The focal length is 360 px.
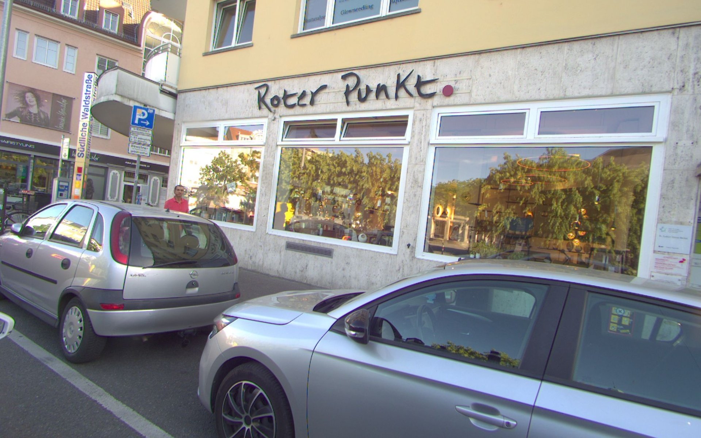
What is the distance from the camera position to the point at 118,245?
10.7ft

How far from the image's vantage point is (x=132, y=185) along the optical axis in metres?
24.9

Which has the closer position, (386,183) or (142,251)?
(142,251)

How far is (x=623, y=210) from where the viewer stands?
332 inches

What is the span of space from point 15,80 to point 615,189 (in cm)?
2975

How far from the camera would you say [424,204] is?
21.1 ft

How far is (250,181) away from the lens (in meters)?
15.9

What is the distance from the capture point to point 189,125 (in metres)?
9.95

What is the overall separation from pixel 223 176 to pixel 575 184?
466 inches

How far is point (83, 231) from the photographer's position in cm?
348

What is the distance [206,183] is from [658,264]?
1063 cm

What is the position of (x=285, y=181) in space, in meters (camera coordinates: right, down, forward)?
(-1.58, -1.07, 8.52)

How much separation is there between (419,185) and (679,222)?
11.7 feet

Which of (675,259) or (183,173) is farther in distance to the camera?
(183,173)

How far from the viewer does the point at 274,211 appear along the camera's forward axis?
820 cm

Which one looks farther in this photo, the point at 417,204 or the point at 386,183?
the point at 386,183

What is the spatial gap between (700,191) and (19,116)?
29.5m

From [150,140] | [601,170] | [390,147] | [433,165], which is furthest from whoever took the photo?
[601,170]

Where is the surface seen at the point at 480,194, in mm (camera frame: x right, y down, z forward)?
(4066, -1038, 11393)

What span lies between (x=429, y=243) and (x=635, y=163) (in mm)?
4827

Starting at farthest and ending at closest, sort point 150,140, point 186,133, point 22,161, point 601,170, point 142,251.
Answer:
point 22,161 > point 601,170 > point 186,133 > point 150,140 > point 142,251

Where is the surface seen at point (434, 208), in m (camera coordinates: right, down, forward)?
(1.57, -0.38, 6.88)

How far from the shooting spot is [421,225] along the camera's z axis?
253 inches
